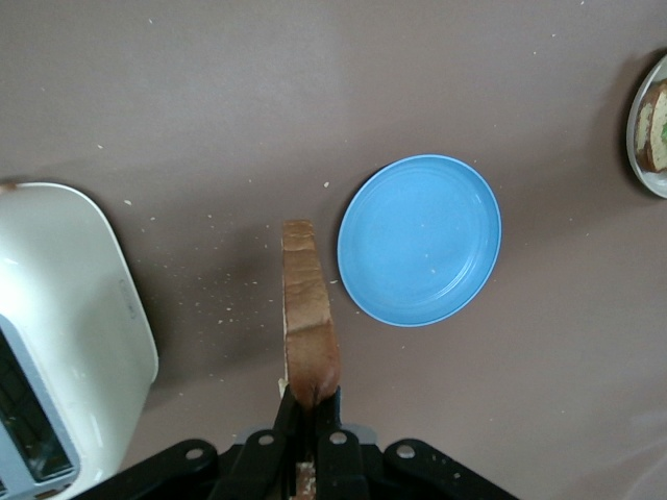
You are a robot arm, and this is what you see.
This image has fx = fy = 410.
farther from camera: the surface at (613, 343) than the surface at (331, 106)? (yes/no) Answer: yes
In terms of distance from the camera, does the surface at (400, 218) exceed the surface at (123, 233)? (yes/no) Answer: yes
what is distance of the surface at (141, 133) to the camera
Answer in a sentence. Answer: From the lens, the surface at (141, 133) is about 37.4 centimetres away.
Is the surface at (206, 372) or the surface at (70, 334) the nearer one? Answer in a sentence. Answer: When the surface at (206, 372) and the surface at (70, 334) are compared by distance to the camera, the closer is the surface at (70, 334).
